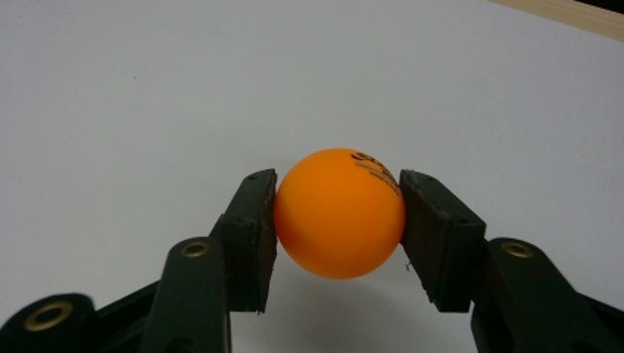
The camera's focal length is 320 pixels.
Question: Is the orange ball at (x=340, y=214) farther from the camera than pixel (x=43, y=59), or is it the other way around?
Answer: pixel (x=43, y=59)

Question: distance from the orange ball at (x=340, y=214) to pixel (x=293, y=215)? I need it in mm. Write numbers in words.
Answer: thirteen millimetres

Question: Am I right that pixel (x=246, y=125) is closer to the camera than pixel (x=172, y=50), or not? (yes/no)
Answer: yes

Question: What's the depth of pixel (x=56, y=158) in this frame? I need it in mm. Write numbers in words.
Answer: one hundred seventy-one millimetres

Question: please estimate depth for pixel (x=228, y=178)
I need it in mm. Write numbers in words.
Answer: one hundred seventy-one millimetres

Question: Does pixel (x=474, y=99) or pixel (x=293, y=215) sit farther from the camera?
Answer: pixel (x=474, y=99)

